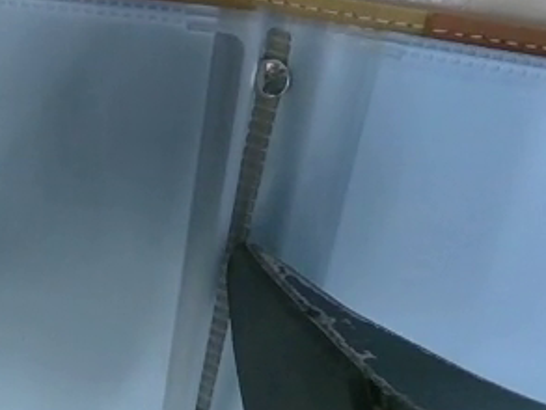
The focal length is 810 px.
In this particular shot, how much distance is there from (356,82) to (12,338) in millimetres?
80

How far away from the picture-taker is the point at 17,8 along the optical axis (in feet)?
0.43

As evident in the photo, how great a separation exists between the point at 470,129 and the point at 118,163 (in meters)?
0.06

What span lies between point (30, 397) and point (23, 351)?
11mm

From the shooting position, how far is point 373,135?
0.15 metres

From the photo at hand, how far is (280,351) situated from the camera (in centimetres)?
11.7

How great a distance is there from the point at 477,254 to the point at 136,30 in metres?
0.07

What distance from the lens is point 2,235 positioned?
5.69 inches

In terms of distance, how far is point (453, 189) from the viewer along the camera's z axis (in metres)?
0.15

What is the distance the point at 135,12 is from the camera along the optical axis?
0.444 ft

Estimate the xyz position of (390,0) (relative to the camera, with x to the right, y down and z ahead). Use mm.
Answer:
(20, -36, 146)

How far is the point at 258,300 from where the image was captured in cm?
13.0

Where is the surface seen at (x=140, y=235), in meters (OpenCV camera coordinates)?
(-0.024, 0.006, 0.148)

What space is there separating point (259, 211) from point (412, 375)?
0.06m

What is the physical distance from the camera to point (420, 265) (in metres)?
0.16

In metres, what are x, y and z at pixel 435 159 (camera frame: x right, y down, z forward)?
(0.028, -0.008, 0.152)

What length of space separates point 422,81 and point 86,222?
2.52 inches

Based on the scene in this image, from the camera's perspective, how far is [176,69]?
139 millimetres
